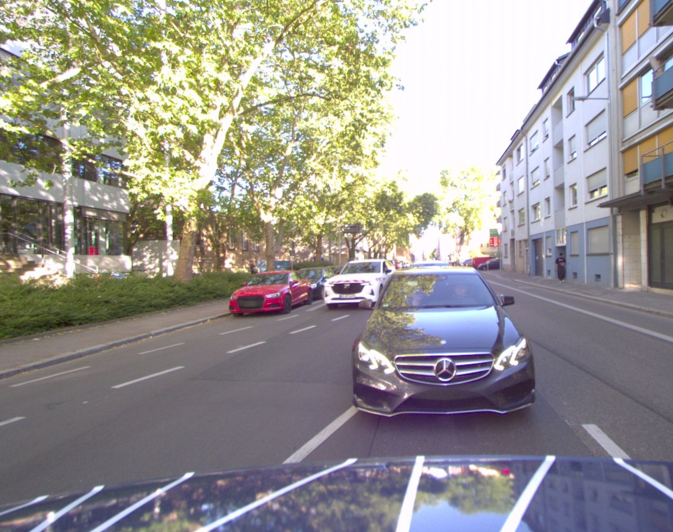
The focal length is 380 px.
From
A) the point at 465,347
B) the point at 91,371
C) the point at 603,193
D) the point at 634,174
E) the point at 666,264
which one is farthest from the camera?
the point at 603,193

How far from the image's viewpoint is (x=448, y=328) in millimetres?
4132

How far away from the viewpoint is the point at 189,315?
47.0ft

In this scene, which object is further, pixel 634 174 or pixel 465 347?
pixel 634 174

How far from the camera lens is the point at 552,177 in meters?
23.4

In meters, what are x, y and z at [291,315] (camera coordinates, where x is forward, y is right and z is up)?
(13.74, -1.26, -1.66)

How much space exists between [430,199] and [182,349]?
133 feet

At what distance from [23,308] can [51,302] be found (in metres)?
1.09

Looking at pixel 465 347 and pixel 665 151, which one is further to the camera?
pixel 665 151

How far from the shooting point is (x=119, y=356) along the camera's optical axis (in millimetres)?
9119

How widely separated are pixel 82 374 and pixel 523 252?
32.3m

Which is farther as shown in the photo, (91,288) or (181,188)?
(181,188)

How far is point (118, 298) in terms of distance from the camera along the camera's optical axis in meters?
13.1

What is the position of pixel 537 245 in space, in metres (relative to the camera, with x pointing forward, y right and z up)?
(28.40, 16.52, 1.64)

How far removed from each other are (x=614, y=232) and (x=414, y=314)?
14605mm

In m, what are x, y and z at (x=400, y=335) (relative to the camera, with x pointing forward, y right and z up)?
(4.01, 0.72, -0.73)

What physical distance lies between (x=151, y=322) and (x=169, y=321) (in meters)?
0.45

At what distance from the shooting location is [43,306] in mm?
10997

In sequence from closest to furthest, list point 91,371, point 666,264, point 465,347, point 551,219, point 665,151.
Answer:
point 465,347
point 91,371
point 665,151
point 666,264
point 551,219

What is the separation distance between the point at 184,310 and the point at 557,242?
2173cm

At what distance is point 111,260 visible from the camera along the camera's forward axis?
3032 cm

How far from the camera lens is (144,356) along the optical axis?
28.9ft

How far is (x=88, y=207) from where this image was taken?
94.4ft
